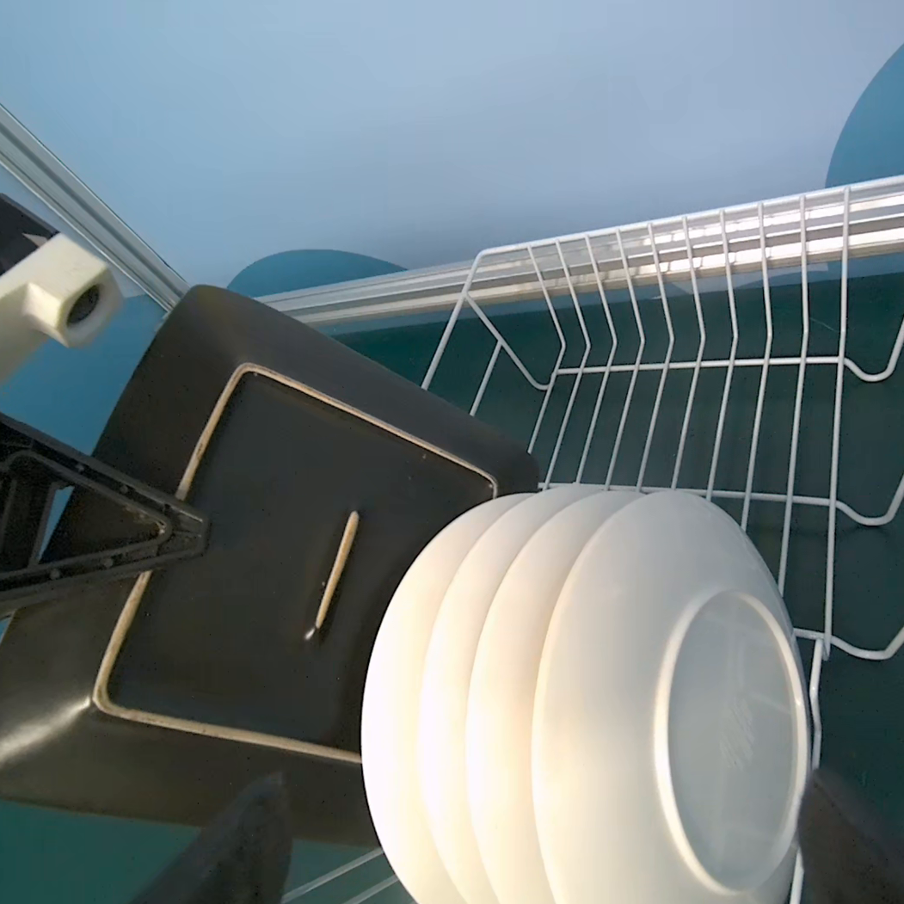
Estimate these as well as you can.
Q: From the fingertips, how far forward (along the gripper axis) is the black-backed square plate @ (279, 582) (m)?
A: about 0.14 meters
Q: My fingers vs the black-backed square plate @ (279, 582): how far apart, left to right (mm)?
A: 108 millimeters to the left
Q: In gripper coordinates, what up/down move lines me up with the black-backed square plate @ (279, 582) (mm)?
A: 58 millimeters down
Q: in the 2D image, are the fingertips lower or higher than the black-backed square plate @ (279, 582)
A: lower
